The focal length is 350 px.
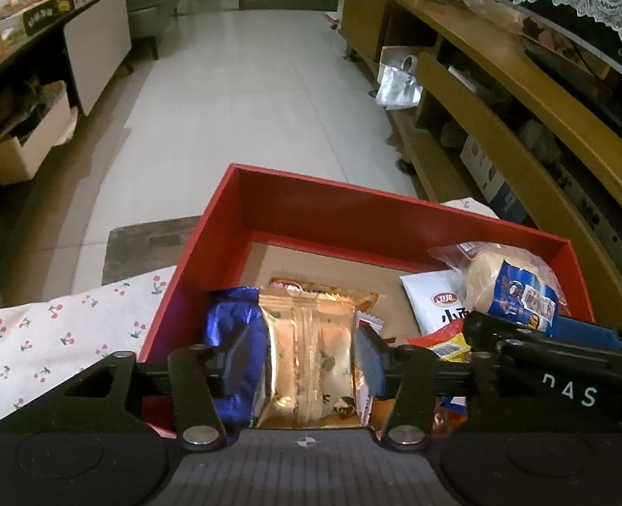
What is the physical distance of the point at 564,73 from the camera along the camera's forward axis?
418 millimetres

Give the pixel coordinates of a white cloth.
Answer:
(27, 338)

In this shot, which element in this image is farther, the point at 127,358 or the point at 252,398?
the point at 252,398

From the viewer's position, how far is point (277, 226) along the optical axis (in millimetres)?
282

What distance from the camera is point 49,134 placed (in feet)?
1.863

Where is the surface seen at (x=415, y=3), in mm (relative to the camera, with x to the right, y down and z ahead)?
(241, -566, 620)

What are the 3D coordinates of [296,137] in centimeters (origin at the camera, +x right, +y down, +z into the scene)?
(-3.8, -31.1, 90.4)

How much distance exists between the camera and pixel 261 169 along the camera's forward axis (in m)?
0.243

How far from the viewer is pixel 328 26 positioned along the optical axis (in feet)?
5.572

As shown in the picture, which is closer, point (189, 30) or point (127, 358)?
point (127, 358)

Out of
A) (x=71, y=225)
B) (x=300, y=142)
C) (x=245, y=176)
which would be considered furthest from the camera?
(x=300, y=142)

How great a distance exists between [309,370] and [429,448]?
0.330 ft

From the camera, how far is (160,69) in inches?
46.06

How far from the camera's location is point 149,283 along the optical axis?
0.253m

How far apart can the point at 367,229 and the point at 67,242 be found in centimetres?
65.6

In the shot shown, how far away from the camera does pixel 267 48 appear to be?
136.2 centimetres

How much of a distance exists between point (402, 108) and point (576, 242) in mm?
598

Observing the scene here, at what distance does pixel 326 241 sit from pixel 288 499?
0.248 meters

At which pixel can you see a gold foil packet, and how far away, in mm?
(311, 357), 155 mm
